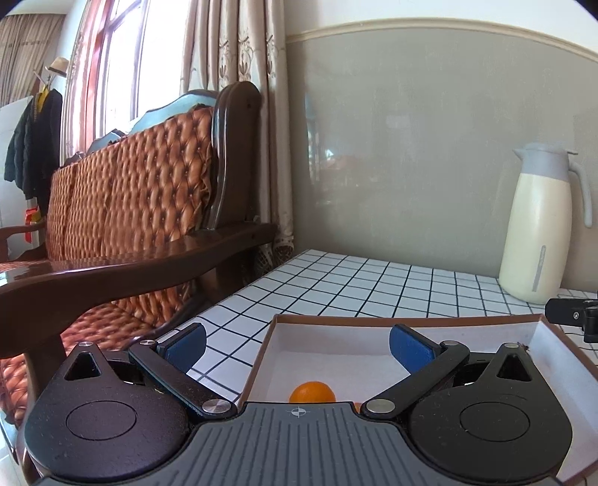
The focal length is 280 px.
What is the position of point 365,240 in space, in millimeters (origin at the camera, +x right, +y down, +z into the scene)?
(155, -42, 647)

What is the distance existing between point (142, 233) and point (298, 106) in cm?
50.8

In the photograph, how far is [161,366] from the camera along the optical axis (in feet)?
0.248

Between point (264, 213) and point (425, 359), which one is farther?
point (264, 213)

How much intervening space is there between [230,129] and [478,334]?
575 mm

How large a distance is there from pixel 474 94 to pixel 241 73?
1.844ft

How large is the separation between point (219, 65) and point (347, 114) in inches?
14.82

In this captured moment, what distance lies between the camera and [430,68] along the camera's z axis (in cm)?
45.9

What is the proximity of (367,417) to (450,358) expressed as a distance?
41 mm

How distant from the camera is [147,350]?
0.084 metres

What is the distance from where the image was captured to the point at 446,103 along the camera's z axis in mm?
471

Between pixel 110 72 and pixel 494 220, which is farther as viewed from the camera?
pixel 110 72

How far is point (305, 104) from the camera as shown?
2.033 feet

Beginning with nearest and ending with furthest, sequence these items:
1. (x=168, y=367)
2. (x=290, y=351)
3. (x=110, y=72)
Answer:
(x=168, y=367), (x=290, y=351), (x=110, y=72)

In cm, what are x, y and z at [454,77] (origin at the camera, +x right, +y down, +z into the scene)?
(33.5, -39.0, 44.1)

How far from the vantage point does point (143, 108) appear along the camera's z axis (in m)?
1.081

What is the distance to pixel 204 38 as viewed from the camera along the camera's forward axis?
1.911ft

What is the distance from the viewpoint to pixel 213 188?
0.564 metres

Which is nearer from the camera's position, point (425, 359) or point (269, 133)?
point (425, 359)

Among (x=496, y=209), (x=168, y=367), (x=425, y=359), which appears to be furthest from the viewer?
(x=496, y=209)

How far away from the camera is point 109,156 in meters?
0.790

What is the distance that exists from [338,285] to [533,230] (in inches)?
14.26

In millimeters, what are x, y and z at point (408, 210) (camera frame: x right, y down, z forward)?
(240, -107, 580)
